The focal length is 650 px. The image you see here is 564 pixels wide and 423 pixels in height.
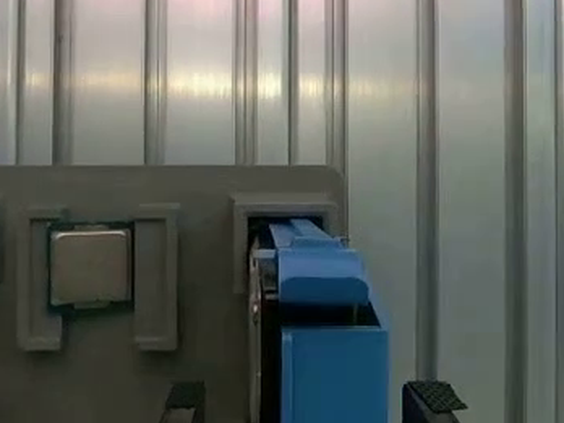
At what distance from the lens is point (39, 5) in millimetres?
273

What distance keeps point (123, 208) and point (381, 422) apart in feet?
0.563

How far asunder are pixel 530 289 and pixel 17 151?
0.767ft

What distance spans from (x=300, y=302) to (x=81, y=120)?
7.27 inches

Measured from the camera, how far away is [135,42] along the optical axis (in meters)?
0.276

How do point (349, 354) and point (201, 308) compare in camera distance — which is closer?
point (349, 354)

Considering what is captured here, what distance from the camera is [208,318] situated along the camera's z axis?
10.80 inches

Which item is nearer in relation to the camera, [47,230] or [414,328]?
[47,230]

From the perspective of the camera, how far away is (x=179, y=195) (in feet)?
0.890

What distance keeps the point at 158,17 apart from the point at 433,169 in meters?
0.139

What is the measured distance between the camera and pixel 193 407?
13.3 cm

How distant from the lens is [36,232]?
0.261m

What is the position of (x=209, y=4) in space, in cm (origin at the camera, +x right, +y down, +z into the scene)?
(-3.2, -9.1, 27.6)

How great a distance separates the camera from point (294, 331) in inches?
4.88

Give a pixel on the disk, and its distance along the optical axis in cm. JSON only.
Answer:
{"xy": [326, 378], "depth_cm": 12.4}

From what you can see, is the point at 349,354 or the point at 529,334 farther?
the point at 529,334

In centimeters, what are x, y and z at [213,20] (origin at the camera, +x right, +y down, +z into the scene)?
(-3.0, -8.4, 27.6)

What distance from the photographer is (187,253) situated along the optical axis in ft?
0.893
